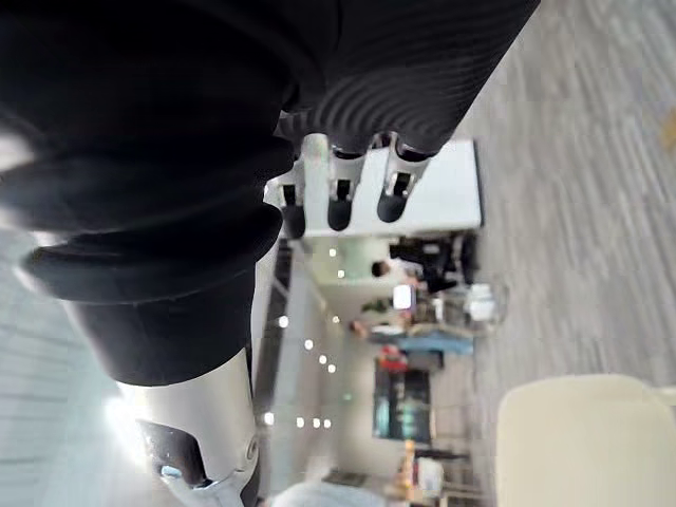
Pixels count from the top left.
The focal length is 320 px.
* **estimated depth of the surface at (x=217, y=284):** 0.06 meters
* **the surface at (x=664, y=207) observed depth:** 1.11 meters
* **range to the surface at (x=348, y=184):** 0.14 meters
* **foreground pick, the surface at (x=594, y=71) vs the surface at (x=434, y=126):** the surface at (x=434, y=126)
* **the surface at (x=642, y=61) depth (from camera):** 1.12 meters
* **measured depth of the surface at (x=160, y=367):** 0.06 meters
